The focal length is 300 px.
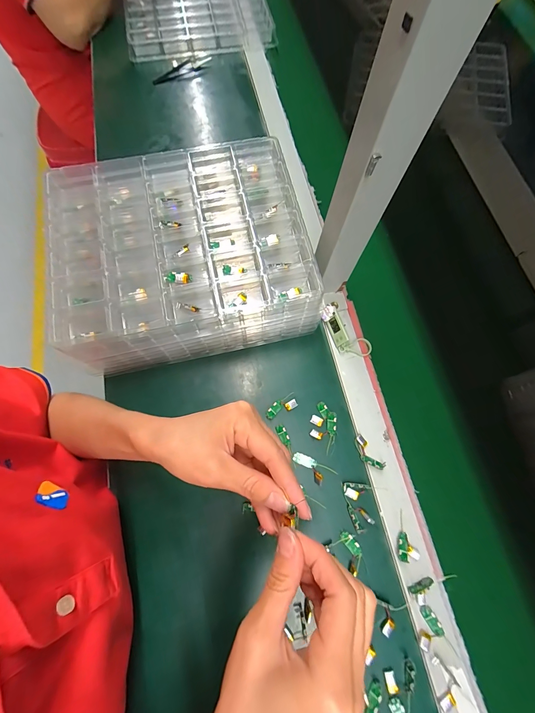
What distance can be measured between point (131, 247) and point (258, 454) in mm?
293

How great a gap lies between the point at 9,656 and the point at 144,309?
289mm

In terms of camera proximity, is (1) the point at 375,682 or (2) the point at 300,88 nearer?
(1) the point at 375,682

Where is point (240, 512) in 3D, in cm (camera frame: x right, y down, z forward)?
(-3.0, 17.6, 33.6)

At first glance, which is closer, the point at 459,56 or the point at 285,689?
the point at 285,689

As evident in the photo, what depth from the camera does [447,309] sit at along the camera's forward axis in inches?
19.02

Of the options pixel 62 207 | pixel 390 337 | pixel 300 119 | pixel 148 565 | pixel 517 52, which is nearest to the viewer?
pixel 148 565

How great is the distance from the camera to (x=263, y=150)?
39.2 cm

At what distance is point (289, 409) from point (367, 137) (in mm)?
283

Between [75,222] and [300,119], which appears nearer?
[75,222]

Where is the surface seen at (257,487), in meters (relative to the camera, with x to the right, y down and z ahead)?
(-0.007, 0.091, 0.206)

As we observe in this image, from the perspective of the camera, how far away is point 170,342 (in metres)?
0.340

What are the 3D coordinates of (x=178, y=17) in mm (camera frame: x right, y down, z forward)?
(-172, -658, 578)

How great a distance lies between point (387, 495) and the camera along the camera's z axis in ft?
1.140

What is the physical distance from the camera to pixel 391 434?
379 mm

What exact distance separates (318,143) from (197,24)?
31.7 centimetres

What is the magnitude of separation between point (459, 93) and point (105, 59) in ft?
2.334

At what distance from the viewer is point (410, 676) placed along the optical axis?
29.4 cm

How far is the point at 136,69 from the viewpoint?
59.5cm

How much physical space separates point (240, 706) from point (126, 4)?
101.1 centimetres

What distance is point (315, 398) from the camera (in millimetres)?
383

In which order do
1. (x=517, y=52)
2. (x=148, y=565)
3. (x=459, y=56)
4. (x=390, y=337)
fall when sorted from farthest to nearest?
(x=517, y=52), (x=390, y=337), (x=148, y=565), (x=459, y=56)

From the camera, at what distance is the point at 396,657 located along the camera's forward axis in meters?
0.304
